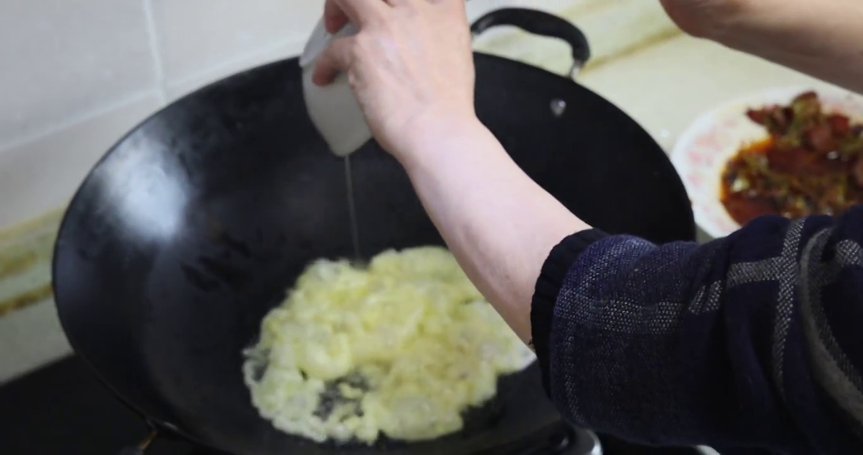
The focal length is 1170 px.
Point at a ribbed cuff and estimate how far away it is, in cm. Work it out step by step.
Location: (552, 293)
Opposite edges: (546, 393), (572, 234)
Size in pixels = √((572 − 546)² + (393 − 234)²) = 161 px
Actual size ≈ 7.4 cm
Distance from the camera = focal length × actual size ÷ size in pixels = 1170 × 7.4 ÷ 161 = 53.8 cm
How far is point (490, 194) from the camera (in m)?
0.568
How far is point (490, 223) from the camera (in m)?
0.561
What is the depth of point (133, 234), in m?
0.762
